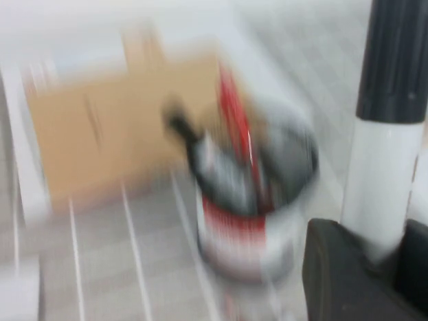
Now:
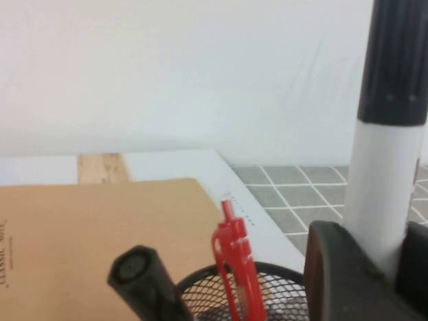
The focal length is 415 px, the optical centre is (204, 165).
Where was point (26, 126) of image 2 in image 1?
[90, 62]
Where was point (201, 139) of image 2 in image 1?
[226, 53]
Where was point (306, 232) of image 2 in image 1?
[312, 121]
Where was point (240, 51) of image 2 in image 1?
out of view
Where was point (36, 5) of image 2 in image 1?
out of view
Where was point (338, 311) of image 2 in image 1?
on the gripper
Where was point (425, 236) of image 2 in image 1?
on the gripper
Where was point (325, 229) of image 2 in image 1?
on the gripper
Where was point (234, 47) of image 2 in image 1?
out of view
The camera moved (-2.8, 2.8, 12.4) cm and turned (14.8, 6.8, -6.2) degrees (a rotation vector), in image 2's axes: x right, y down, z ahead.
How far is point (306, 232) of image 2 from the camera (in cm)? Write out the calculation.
Match in image 1: (312, 121)
Lens distortion: small
Without the rotation = (312, 121) rotated by (-14.8, -6.8, 6.2) degrees = (260, 238)
Shift in x = 260 - 306 = -46 px
Pixels from centre = 260 - 204 = 56 px
Depth = (focal length * move right - pixels from centre * move ahead) / shift = (415 * (-2.8) - 56 * 12.4) / (-46) = (-1162 - 694.4) / (-46) = -1856.4 / (-46) = 40.4 cm
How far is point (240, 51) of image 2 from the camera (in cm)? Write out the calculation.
Match in image 1: out of view, so can't triangulate
Depth by eye ≈ 42.3 cm
